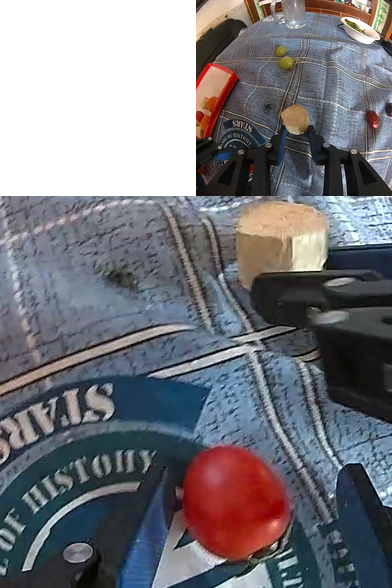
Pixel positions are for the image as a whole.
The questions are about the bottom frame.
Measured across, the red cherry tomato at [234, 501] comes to 3.5 centimeters.
